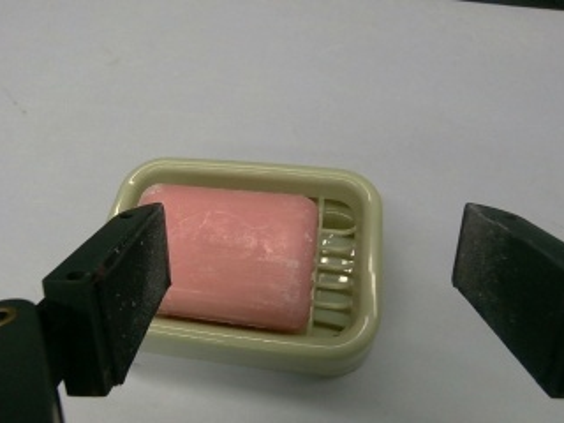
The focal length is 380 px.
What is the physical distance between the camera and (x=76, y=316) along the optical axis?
0.07 meters

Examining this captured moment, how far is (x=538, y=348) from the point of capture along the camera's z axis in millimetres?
74

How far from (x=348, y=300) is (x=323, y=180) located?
0.06 metres

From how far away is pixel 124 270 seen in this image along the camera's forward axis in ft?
0.24

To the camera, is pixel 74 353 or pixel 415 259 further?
pixel 415 259

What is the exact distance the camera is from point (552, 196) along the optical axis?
198mm

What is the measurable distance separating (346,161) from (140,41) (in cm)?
18.9

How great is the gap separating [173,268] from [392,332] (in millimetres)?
98

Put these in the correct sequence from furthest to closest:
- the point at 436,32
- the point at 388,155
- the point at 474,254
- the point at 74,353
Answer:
the point at 436,32 → the point at 388,155 → the point at 474,254 → the point at 74,353

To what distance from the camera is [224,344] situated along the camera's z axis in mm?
142

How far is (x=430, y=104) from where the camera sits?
0.23m

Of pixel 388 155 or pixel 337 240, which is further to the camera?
pixel 388 155

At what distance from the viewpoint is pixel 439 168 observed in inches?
8.32

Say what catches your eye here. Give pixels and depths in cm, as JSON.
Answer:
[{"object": "cream plastic soap dish", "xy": [353, 346], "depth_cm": 13.8}]

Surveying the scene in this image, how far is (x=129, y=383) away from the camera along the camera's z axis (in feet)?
0.55

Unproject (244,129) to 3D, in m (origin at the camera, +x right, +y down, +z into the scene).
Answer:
(-0.023, -0.051, 0.236)

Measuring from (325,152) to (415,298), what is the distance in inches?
3.73

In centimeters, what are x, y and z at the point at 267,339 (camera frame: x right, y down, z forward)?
(-0.5, 4.7, 14.1)
